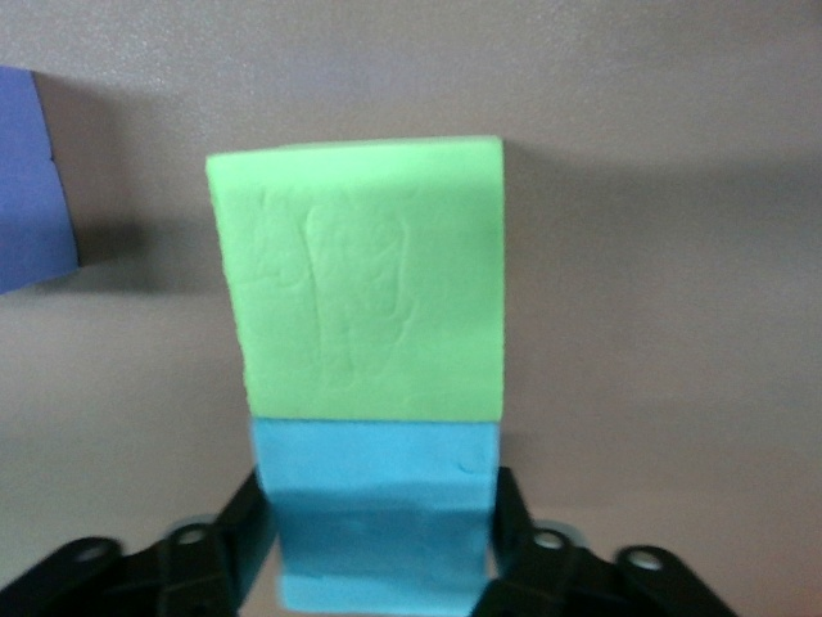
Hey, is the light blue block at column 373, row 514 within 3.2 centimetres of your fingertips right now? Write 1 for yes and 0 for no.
0

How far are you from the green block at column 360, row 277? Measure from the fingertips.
~9.5 centimetres

